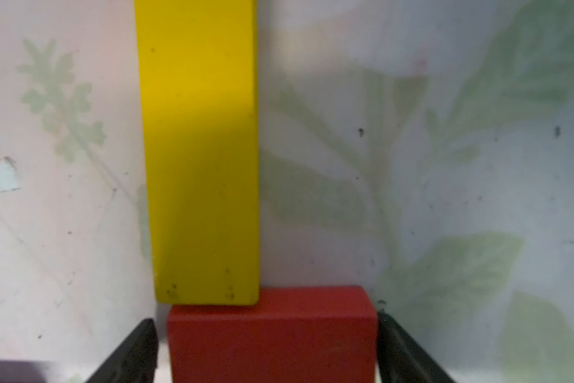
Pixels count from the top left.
> I need to know whether the long yellow block at x=197, y=113 is less than 4 inches from the hand's fingertips.
yes
> How far is the red block at x=271, y=346 from the end of the gripper fingers in inches?
roughly 0.7 inches
